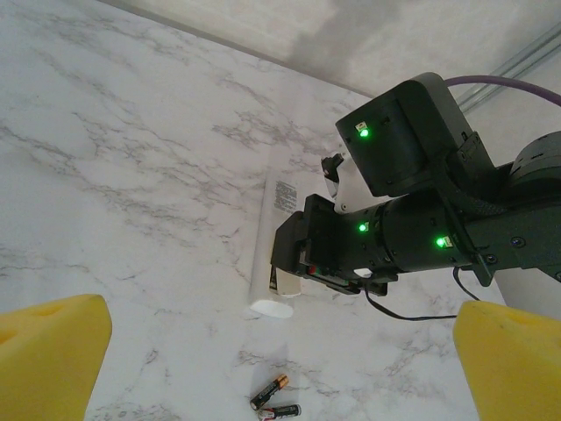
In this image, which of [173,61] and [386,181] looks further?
[173,61]

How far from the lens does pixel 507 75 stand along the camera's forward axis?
2.352 ft

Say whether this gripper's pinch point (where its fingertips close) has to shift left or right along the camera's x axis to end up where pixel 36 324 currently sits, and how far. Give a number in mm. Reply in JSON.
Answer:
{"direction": "left", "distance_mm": 54}

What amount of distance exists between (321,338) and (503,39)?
656 millimetres

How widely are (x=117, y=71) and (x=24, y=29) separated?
93mm

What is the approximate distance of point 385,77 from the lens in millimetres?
682

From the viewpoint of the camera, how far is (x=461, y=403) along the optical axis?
0.463 metres

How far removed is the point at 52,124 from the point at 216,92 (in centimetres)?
20.8

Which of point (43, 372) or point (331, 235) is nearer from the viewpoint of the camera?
point (43, 372)

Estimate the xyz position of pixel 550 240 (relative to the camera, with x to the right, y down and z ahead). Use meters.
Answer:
(0.130, 0.015, 0.163)

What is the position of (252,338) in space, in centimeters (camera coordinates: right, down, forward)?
(-2.7, 13.0, 34.4)

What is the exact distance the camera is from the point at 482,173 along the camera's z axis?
207 mm

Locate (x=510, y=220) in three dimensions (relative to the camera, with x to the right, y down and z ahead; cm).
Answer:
(11.7, 0.6, 17.3)

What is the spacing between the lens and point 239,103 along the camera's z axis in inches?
19.15

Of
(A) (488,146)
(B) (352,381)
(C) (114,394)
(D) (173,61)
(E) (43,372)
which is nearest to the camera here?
(E) (43,372)

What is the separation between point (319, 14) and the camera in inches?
20.73

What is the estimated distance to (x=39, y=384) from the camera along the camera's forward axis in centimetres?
7.0

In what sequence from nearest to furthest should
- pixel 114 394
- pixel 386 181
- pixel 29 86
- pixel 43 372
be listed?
1. pixel 43 372
2. pixel 386 181
3. pixel 114 394
4. pixel 29 86

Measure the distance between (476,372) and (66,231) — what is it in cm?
31.7

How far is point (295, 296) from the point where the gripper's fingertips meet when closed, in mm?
308

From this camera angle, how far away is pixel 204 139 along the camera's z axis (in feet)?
1.390

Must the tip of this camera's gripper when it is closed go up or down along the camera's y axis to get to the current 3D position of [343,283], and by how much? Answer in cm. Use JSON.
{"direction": "down", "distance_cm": 3.4}

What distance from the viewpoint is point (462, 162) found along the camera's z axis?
0.193 m

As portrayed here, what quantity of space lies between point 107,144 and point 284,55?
14.05 inches

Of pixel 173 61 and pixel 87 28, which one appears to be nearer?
pixel 87 28

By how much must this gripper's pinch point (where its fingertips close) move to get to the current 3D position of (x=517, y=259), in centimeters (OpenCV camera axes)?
(12.5, -0.3, 8.4)

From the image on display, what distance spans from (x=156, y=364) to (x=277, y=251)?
14.3 centimetres
